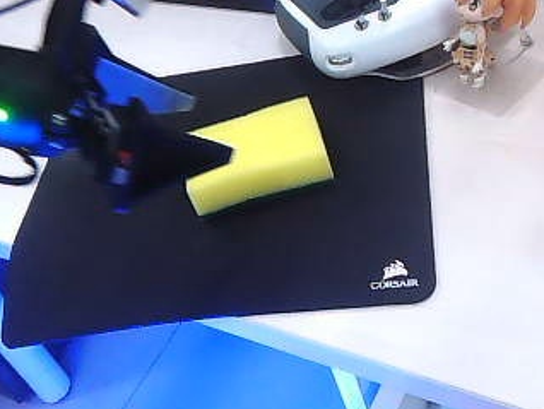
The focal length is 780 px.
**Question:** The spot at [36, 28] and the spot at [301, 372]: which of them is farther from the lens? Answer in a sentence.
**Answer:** Out of the spot at [36, 28] and the spot at [301, 372], the one further from the camera is the spot at [301, 372].

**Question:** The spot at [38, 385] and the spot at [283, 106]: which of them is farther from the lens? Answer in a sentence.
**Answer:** Out of the spot at [38, 385] and the spot at [283, 106], the one further from the camera is the spot at [38, 385].

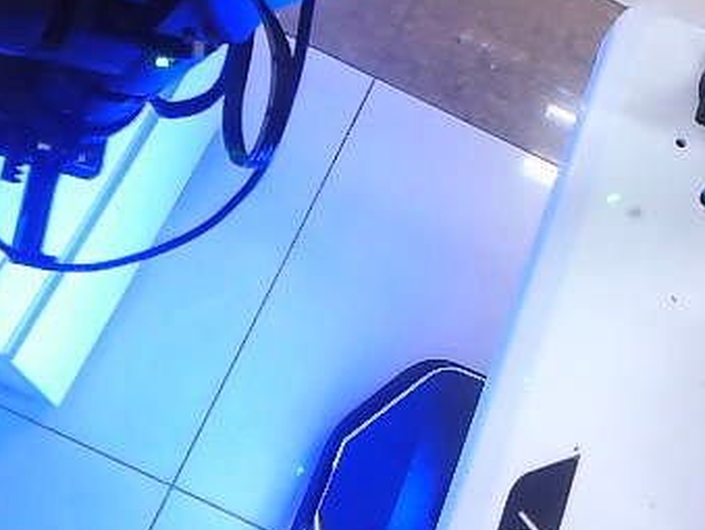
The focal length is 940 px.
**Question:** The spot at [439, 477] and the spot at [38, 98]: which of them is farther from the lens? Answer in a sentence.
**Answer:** Out of the spot at [439, 477] and the spot at [38, 98], the one further from the camera is the spot at [439, 477].

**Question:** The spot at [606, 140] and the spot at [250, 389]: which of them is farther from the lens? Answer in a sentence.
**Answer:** Out of the spot at [606, 140] and the spot at [250, 389], the one further from the camera is the spot at [250, 389].

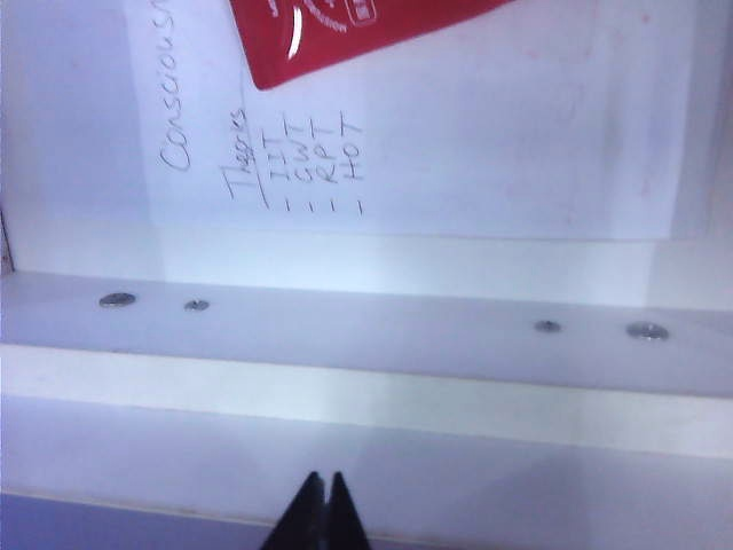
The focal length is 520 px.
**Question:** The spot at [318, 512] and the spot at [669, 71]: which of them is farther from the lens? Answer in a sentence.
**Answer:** Out of the spot at [318, 512] and the spot at [669, 71], the one further from the camera is the spot at [669, 71].

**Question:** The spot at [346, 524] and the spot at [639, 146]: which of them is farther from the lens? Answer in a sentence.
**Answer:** Out of the spot at [346, 524] and the spot at [639, 146], the one further from the camera is the spot at [639, 146].

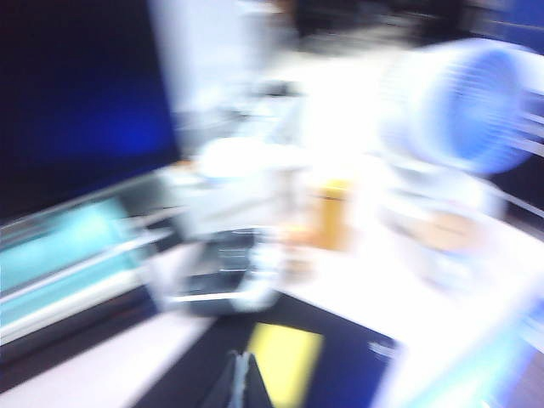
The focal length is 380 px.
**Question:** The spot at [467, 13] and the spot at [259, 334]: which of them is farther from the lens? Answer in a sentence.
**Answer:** Out of the spot at [467, 13] and the spot at [259, 334], the one further from the camera is the spot at [467, 13].

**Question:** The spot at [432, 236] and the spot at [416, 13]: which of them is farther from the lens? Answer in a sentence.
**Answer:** Out of the spot at [432, 236] and the spot at [416, 13], the one further from the camera is the spot at [416, 13].

